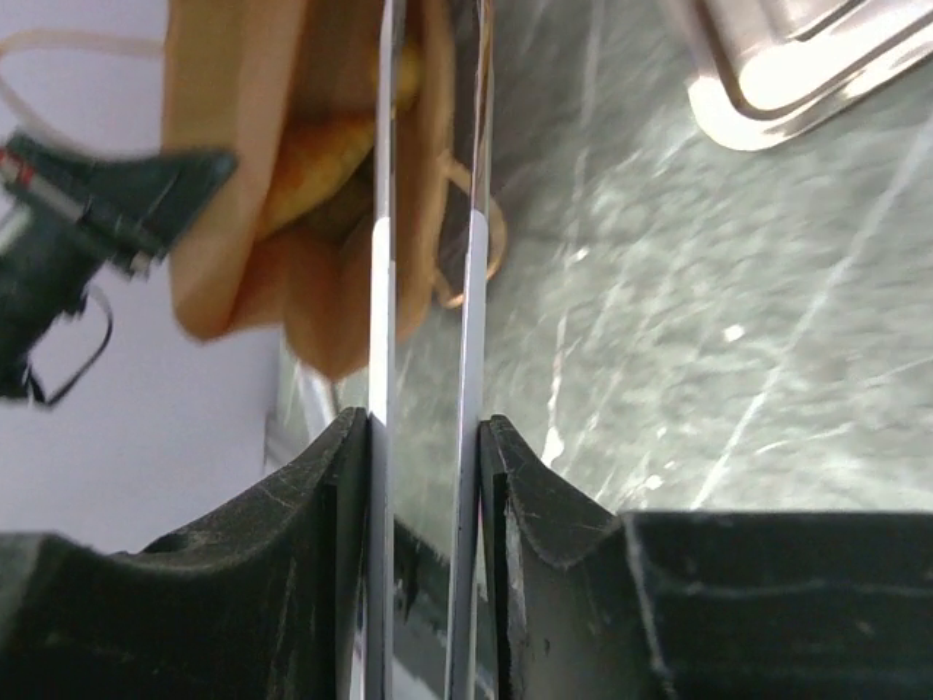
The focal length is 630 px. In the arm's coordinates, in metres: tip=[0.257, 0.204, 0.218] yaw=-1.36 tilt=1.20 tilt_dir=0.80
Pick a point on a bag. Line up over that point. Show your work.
Bag: pixel (268, 61)
Where the gripper would land: (844, 396)
Gap right in the picture ≈ -0.254 m
Gap up in the picture ≈ 0.198 m
Picture right, in the arm's axes = (cos(yaw), sin(yaw)) = (cos(-1.36), sin(-1.36)) = (0.209, -0.978)
Picture up, in the arm's axes = (-sin(yaw), cos(yaw)) = (0.978, 0.209)
Move = gap right × picture right + gap up × picture up = -0.254 × (0.209, -0.978) + 0.198 × (0.978, 0.209) = (0.141, 0.290) m
New position = tip + move = (0.257, 0.204) + (0.141, 0.290) = (0.398, 0.494) m
Distance to move = √(0.141² + 0.290²) = 0.322 m
Already lined up (within 0.02 m)? 0.322 ≥ 0.02, so no
